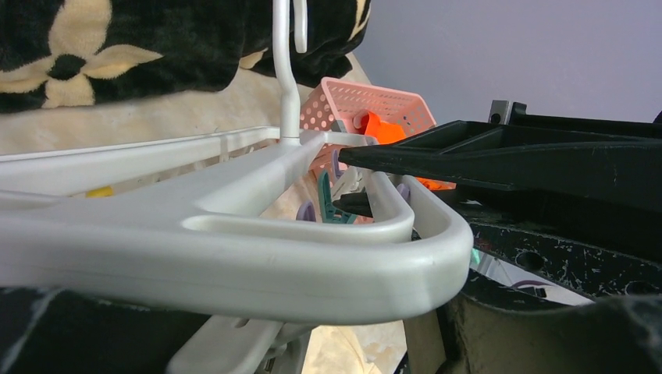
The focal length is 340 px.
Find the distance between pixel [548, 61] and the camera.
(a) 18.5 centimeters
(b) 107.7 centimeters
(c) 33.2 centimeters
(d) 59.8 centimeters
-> (d) 59.8 centimeters
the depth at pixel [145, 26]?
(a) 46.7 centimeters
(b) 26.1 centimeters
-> (b) 26.1 centimeters
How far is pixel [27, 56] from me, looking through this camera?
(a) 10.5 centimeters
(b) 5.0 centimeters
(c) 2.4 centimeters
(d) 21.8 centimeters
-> (d) 21.8 centimeters
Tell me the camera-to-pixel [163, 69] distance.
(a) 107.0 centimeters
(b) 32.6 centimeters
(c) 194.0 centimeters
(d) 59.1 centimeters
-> (b) 32.6 centimeters
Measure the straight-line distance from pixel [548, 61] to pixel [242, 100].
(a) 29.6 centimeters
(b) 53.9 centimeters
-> (b) 53.9 centimeters
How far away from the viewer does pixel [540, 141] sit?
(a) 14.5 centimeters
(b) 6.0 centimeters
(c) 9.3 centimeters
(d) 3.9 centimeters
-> (a) 14.5 centimeters
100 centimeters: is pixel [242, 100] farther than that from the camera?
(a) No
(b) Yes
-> (a) No
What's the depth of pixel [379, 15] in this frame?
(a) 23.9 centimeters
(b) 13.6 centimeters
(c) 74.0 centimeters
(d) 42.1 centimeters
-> (c) 74.0 centimeters
